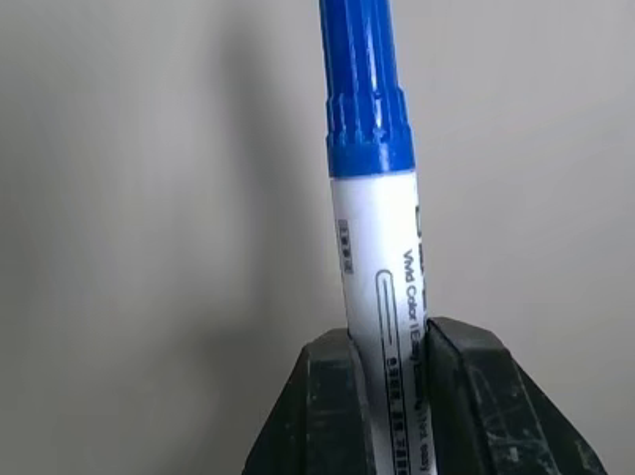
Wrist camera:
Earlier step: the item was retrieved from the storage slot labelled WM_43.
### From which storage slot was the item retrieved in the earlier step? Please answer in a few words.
Storage slot WM_43

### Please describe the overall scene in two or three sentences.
Two dark gripper jaws at the bottom of the view hold a white marker with a blue cap, which extends towards the top of the image. The background is a plain, pale grey surface with a soft shadow to the left of the marker.

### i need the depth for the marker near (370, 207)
around 9.1 centimeters

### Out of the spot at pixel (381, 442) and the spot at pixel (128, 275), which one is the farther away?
the spot at pixel (128, 275)

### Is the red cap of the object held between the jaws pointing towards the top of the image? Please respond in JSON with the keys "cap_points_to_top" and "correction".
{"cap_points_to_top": true, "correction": "The cap is blue, not red."}

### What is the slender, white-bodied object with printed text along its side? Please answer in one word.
Marker

